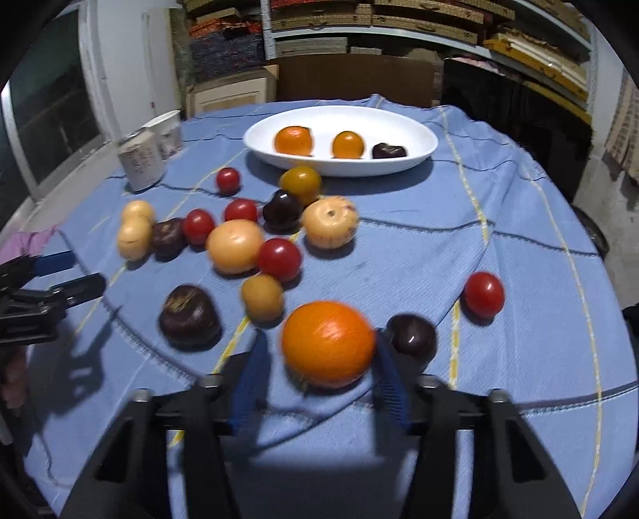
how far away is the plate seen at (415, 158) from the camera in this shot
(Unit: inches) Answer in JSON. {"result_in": 8}
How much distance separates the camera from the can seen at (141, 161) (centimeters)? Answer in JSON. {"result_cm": 25}
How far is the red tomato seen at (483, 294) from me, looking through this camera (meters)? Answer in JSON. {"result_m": 0.13}
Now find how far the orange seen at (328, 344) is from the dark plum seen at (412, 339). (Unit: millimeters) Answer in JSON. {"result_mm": 44}
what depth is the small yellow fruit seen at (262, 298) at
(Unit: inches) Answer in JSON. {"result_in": 5}
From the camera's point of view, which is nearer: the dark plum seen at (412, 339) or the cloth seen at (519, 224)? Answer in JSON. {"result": "dark plum"}
